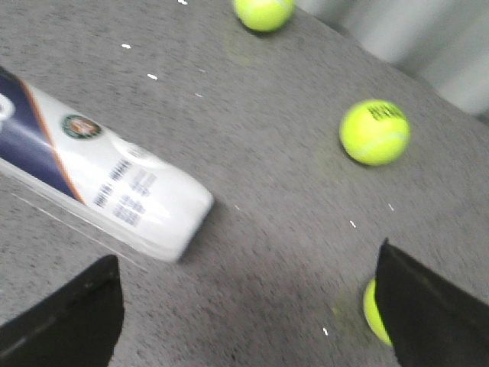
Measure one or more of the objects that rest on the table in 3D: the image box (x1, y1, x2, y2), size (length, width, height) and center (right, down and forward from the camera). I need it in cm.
1. yellow tennis ball: [340, 99, 410, 166], [6.6, 5.3, 6.4], [13.0, -4.9, 40.3] cm

